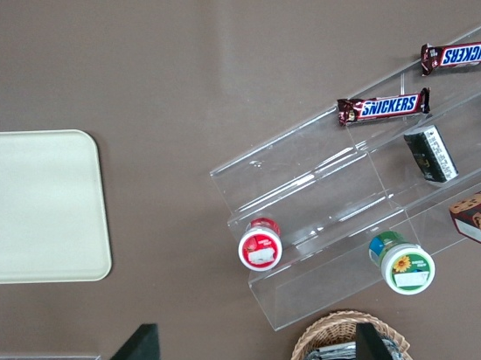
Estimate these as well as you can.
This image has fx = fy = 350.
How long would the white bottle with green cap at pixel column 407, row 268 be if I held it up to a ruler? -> ~3.2 inches
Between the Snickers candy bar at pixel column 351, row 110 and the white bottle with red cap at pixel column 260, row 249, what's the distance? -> ~9.8 inches
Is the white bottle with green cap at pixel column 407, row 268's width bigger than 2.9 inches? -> No
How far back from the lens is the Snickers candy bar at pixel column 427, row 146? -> ~16.8 inches
